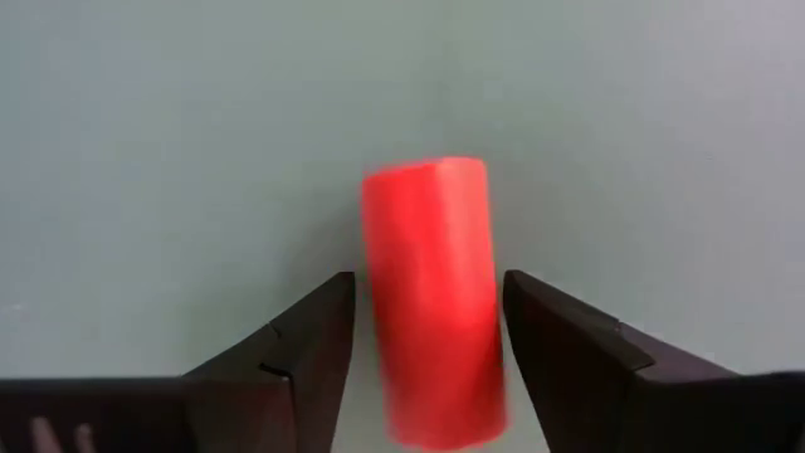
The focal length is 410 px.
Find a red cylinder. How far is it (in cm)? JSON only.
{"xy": [425, 199], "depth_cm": 8.8}
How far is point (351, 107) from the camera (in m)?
0.125
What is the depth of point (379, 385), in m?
0.119
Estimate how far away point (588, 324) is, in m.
0.075
